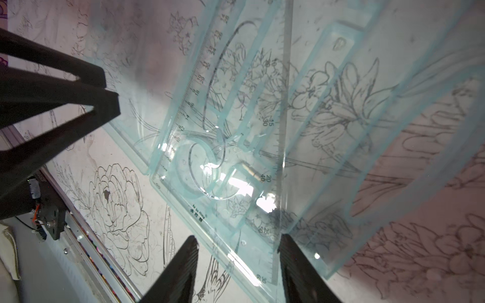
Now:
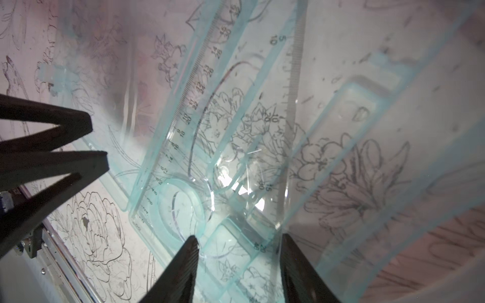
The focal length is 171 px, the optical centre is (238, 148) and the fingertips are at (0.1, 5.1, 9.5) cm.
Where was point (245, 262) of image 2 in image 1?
[252, 194]
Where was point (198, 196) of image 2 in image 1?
[210, 145]
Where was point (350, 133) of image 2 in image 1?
[332, 61]
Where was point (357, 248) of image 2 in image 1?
[346, 159]
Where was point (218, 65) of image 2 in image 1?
[226, 28]
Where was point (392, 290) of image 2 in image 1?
[376, 189]
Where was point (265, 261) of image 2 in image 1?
[271, 189]
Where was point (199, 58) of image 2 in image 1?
[210, 25]
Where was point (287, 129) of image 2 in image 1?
[283, 69]
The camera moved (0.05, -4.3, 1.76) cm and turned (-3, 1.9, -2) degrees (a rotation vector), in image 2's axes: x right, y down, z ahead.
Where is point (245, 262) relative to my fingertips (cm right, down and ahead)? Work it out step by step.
In image 1: (252, 194)
Lens distortion: small
Without the rotation = (252, 194) rotated by (3, -1.9, 2) degrees = (245, 185)
Disparity in y = 185 - 262 = -77 px
Pixels from centre = 185 - 148 = 37 px
Depth = (focal length × move down - pixels from centre × move ahead) / disparity = (171 × (-4.3) - 37 × 1.76) / (-77) = (-735.3 - 65.12) / (-77) = -800.42 / (-77) = 10.4 cm
Right of the camera ≈ 0.4 cm
Down from the camera ≈ 6.5 cm
Offset = (right, down, depth) - fingertips = (0.4, 6.5, 10.4) - (0.1, 5.1, 9.5) = (0.3, 1.4, 0.9) cm
Between the fingers? maybe
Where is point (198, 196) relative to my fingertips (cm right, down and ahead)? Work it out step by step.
In image 1: (210, 145)
Lens distortion: small
Without the rotation = (210, 145) rotated by (3, -1.9, 2) degrees = (204, 135)
Disparity in y = 135 - 196 = -61 px
Pixels from centre = 135 - 148 = -13 px
Depth = (focal length × move down - pixels from centre × move ahead) / disparity = (171 × (-4.3) - (-13) × 1.76) / (-61) = (-735.3 - (-22.88)) / (-61) = -712.42 / (-61) = 11.7 cm
Right of the camera ≈ -2.7 cm
Down from the camera ≈ 3.1 cm
Offset = (right, down, depth) - fingertips = (-2.7, 3.1, 11.7) - (0.1, 5.1, 9.5) = (-2.8, -2.0, 2.2) cm
Between the fingers? no
